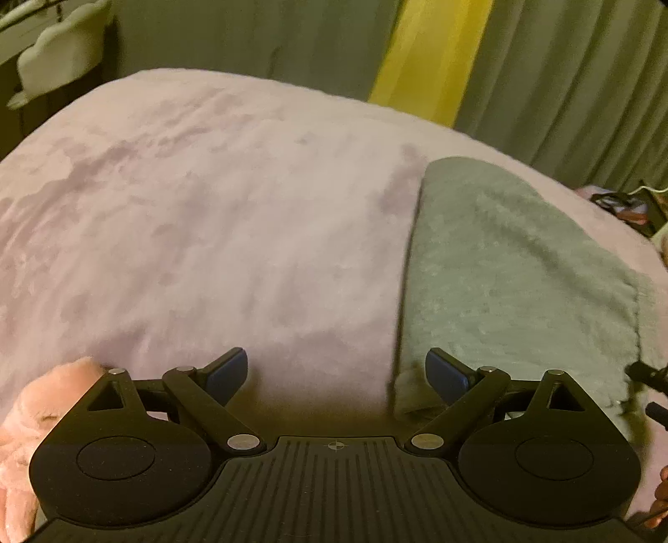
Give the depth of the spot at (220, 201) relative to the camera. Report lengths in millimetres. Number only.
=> 251
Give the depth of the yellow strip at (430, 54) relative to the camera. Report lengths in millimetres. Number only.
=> 767
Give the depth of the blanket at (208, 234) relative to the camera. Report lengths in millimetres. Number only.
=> 234
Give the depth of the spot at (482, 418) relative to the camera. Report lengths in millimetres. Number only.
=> 72
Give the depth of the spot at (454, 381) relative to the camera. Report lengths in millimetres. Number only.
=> 108
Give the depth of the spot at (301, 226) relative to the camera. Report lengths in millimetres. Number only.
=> 254
